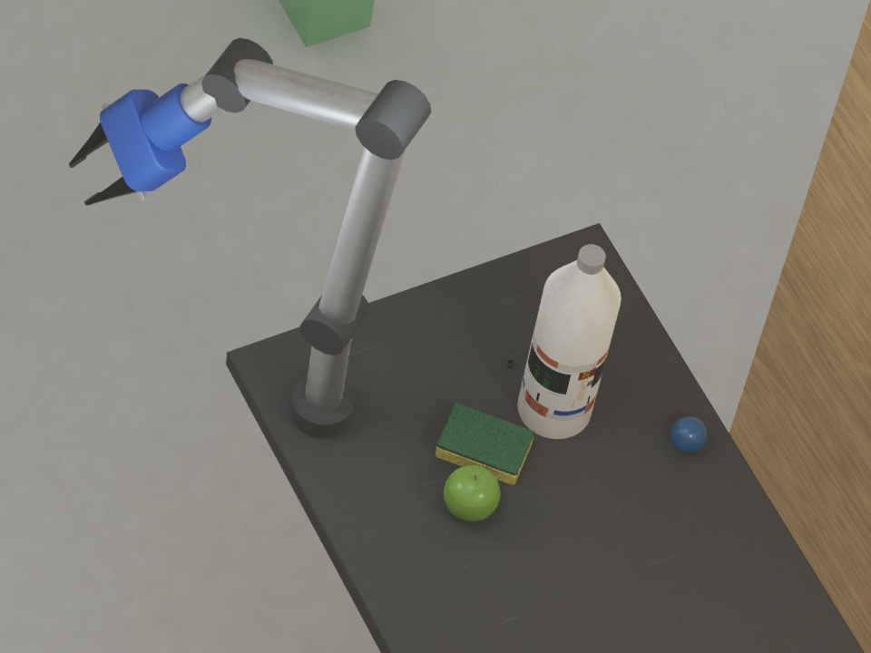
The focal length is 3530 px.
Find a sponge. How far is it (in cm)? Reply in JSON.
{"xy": [484, 443], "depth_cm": 409.1}
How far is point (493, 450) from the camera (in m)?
4.087
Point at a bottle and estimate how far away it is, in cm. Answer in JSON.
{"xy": [569, 346], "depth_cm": 398.1}
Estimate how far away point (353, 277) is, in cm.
385.2
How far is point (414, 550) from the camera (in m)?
4.032
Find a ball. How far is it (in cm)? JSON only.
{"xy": [689, 434], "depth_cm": 411.4}
